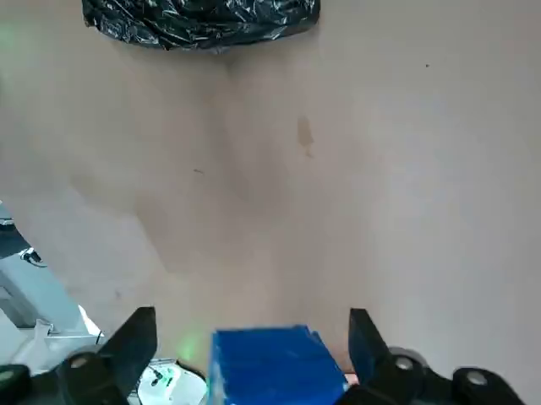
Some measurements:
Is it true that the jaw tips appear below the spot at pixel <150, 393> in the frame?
No.
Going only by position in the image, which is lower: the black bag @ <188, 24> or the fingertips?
The fingertips.
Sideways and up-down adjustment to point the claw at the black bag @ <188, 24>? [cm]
Left: 11.1 centimeters, up: 26.2 centimeters.
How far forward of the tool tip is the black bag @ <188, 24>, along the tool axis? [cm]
32.4 centimeters.
